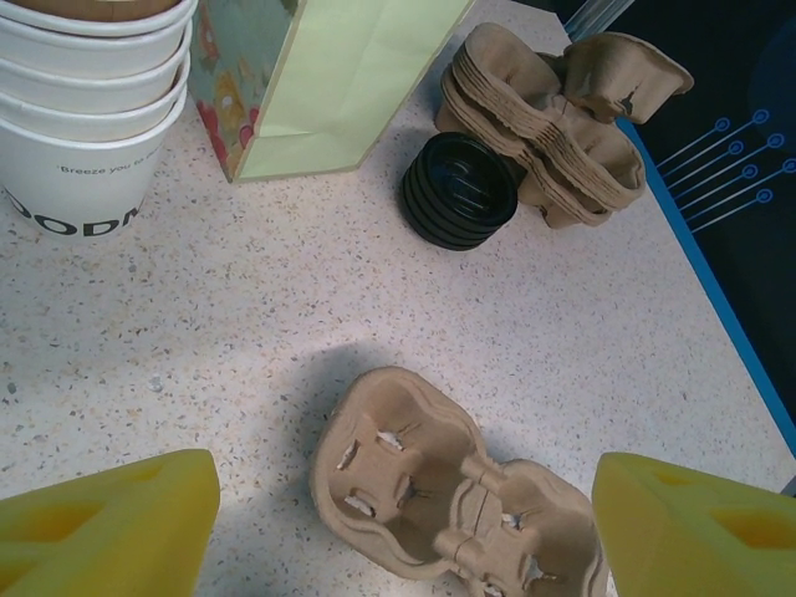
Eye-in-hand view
Operator: If I pad the canvas so the brown cup carrier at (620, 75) ends up centred, which side needs no padding, left or right?
Robot: Left.
Operator: If the camera pans right, does the brown cup carrier leave the frame later or earlier than whatever is at the centre right now?
Robot: Later.
